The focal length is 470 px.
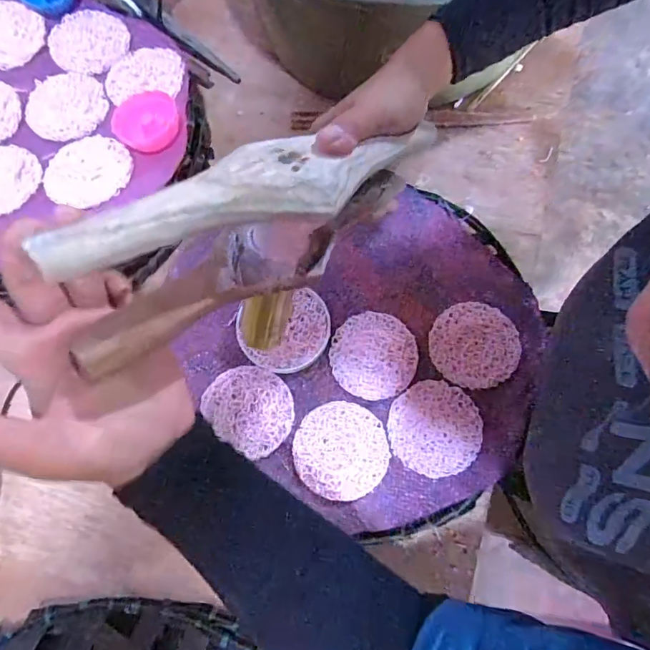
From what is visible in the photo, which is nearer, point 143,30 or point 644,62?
point 143,30

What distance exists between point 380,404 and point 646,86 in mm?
1543

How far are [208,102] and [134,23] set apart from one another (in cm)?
10.3

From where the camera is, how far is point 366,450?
401 millimetres

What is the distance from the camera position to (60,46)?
483 mm

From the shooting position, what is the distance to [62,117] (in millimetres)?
454

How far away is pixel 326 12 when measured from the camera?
454 millimetres

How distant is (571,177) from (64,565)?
4.957 feet

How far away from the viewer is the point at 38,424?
0.215 meters

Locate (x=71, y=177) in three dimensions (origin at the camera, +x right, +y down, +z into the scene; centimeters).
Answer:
(-23.1, -13.5, 42.7)

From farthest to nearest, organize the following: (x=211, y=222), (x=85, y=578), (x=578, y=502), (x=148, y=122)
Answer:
1. (x=148, y=122)
2. (x=85, y=578)
3. (x=578, y=502)
4. (x=211, y=222)

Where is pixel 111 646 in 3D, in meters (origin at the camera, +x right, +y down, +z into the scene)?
(-0.160, 0.242, 0.356)

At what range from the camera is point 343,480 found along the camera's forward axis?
393 mm

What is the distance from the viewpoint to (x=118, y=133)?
42.7 cm

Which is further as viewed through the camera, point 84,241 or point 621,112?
point 621,112

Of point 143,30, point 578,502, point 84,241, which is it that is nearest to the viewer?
point 84,241

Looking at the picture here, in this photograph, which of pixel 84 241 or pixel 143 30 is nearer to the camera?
pixel 84 241

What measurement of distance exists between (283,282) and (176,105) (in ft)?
0.901

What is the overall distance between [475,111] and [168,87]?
33.3 cm

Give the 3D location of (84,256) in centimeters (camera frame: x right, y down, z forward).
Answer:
(-9.8, -2.8, 19.0)

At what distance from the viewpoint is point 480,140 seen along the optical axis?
20.30 inches

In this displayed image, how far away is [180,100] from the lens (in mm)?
447

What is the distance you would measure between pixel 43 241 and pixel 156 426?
0.117 metres
